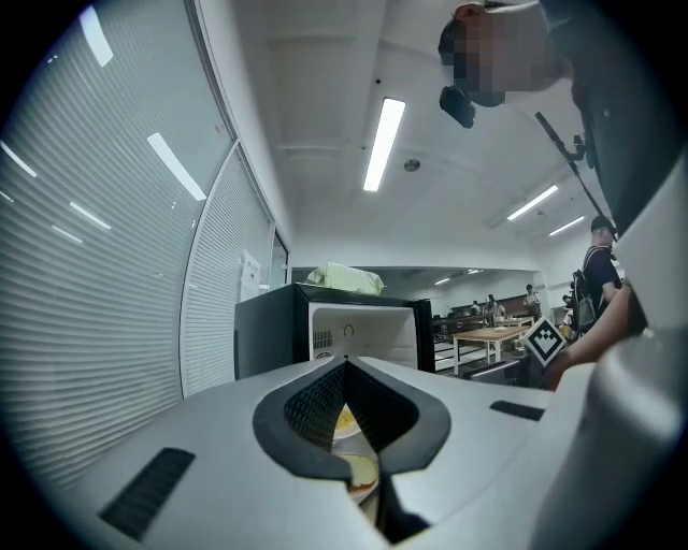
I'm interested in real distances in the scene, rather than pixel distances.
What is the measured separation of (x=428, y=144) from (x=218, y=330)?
11.282 feet

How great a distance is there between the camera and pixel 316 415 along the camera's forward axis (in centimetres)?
7.3

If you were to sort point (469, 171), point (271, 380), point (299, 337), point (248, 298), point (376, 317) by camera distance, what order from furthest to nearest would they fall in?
point (469, 171) > point (248, 298) > point (376, 317) > point (299, 337) > point (271, 380)

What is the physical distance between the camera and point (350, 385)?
95mm

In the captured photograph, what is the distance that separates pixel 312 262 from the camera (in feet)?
9.500

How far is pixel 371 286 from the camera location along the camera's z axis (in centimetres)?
36.8

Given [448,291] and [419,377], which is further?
[448,291]

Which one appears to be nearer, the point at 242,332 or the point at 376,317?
the point at 242,332

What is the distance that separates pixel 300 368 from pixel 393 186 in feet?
11.442

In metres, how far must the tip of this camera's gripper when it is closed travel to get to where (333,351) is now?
0.405

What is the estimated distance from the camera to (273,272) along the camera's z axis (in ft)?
7.146

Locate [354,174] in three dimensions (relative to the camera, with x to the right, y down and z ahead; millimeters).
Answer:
(194, -1789, 2570)

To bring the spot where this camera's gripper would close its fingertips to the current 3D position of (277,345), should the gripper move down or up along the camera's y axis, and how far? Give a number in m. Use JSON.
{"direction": "down", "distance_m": 0.037}

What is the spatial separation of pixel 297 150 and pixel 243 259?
1.989 metres

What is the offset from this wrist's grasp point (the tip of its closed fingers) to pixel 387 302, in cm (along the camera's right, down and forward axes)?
(8.9, 0.3, 23.7)

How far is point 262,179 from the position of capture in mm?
1433

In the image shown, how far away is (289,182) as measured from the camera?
2451mm

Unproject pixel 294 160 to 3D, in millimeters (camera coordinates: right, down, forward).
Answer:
(-783, -1861, 2224)

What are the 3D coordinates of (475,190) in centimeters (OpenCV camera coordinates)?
(290.9, -189.6, 274.6)

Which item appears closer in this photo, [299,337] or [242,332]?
[299,337]

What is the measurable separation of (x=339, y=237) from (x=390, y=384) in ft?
10.118

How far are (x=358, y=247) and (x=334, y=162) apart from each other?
154.4cm

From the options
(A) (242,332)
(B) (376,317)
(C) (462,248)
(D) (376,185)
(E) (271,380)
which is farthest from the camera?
(C) (462,248)

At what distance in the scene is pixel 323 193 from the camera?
296.3 centimetres

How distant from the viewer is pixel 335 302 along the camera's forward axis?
0.234 metres

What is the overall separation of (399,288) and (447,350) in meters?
1.793

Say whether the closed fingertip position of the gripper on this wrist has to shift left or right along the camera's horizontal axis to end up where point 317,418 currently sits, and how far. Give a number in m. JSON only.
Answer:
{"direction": "left", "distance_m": 0.022}
